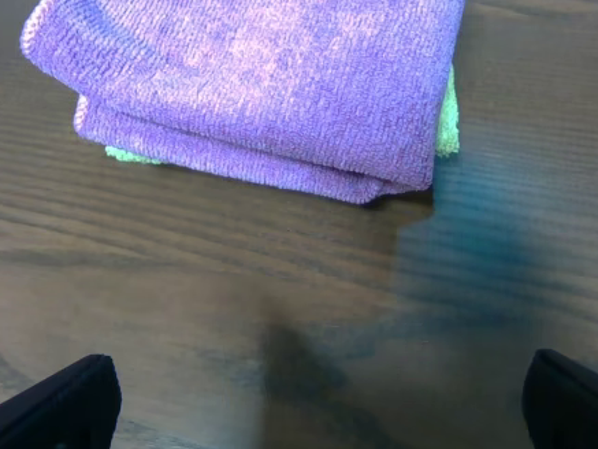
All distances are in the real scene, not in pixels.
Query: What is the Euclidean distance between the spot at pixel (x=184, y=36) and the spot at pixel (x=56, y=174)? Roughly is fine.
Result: 124 mm
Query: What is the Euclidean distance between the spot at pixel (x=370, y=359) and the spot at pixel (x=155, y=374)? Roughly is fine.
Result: 87 mm
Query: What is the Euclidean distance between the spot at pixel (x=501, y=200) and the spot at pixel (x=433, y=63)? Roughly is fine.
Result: 77 mm
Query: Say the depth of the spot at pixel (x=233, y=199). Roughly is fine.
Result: 215 mm
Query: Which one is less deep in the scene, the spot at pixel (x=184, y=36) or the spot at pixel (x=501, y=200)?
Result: the spot at pixel (x=184, y=36)
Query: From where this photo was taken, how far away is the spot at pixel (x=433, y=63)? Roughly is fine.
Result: 154 mm
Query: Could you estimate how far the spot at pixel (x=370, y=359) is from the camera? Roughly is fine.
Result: 174 mm
